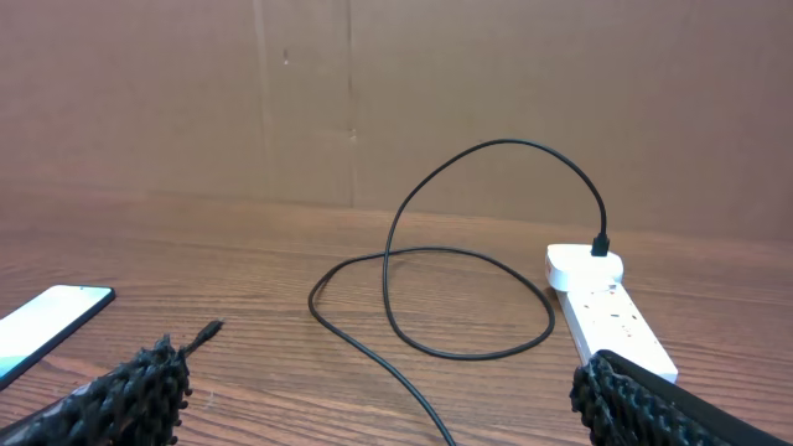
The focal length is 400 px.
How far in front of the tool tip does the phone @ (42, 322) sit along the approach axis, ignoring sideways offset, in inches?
9.1
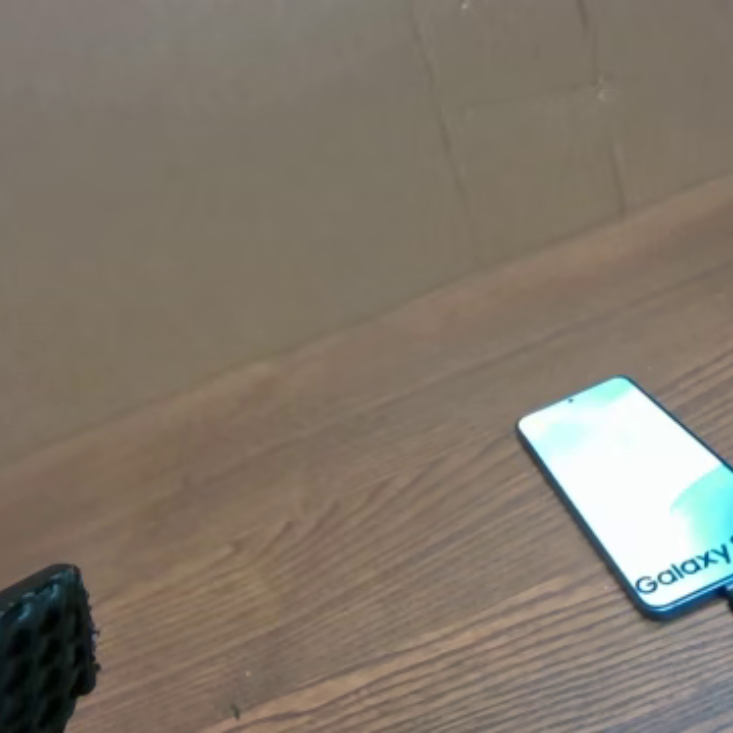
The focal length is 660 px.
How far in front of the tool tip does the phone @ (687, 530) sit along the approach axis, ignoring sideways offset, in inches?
6.3
